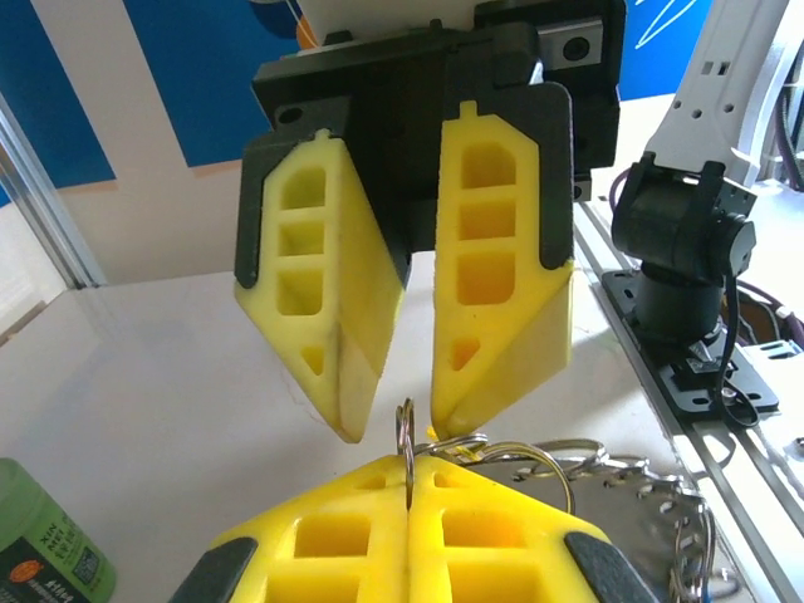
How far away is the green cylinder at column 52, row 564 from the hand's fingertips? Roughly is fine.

29 cm

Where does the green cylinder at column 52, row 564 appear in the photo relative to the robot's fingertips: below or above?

below

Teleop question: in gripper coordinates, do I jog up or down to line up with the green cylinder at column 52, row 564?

down

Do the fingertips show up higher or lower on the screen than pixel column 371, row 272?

lower

